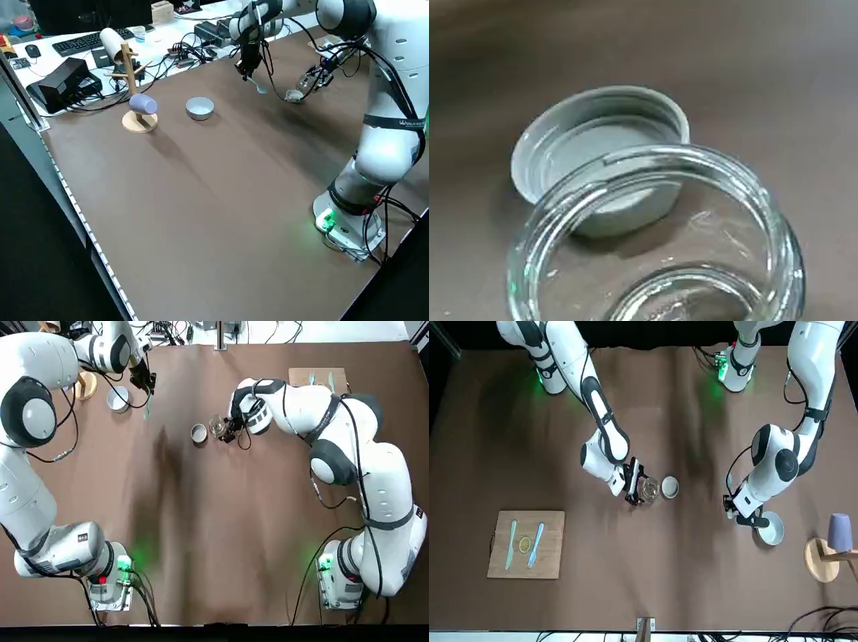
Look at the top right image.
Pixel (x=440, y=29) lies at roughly 38.7 cm from the camera.
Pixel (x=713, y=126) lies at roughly 25.2 cm from the camera.
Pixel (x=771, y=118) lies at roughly 24.5 cm from the camera.
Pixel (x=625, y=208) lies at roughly 19.8 cm from the camera.
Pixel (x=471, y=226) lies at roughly 24.1 cm from the camera.
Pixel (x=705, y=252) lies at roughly 19.7 cm from the camera.
